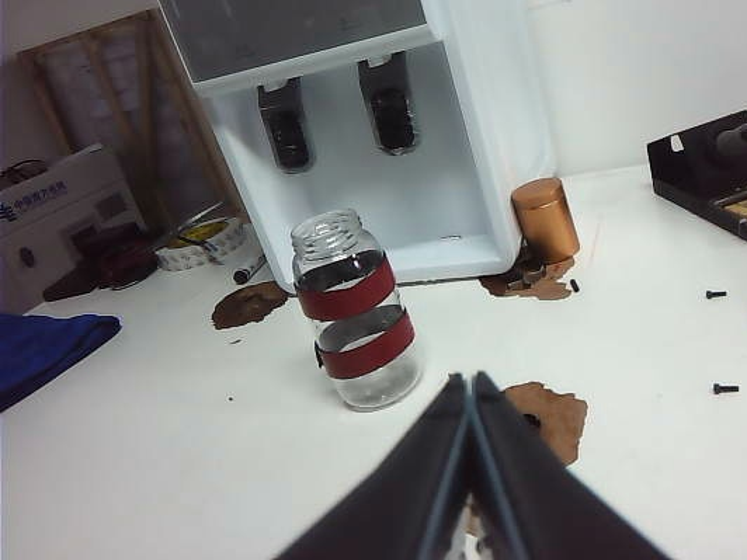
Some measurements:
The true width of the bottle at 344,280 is 5.7 cm.
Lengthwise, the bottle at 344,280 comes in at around 13.2 cm.
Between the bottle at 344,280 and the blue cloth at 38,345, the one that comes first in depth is the bottle.
